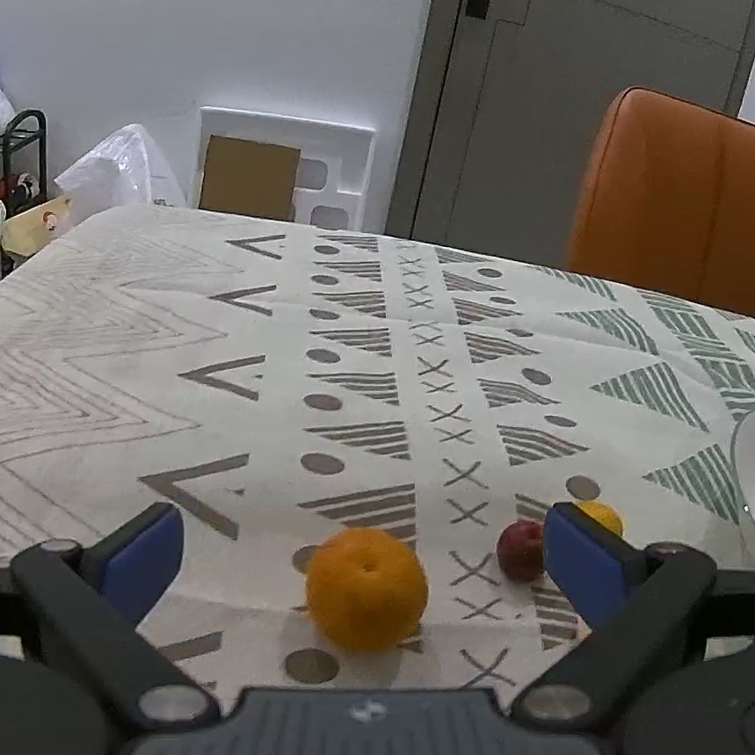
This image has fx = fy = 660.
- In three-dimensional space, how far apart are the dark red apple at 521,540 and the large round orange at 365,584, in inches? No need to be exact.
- roughly 3 in
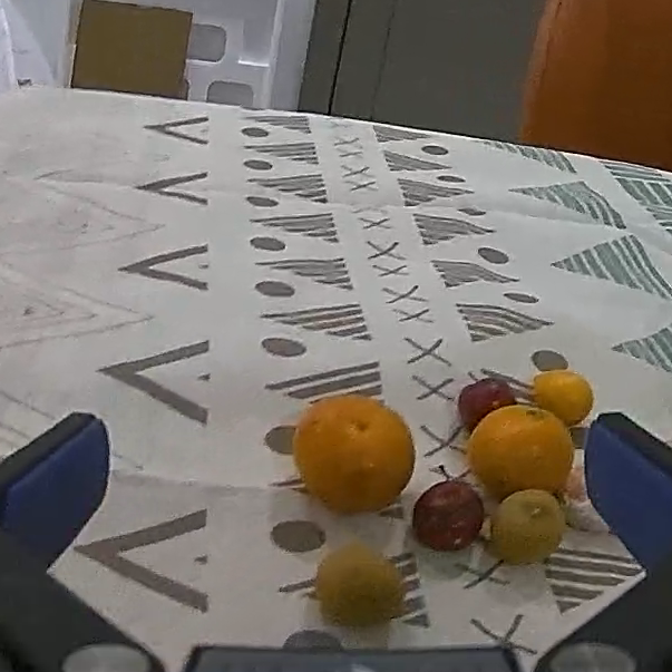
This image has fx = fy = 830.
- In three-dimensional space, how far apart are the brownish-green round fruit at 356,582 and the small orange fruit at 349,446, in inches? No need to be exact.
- roughly 2 in
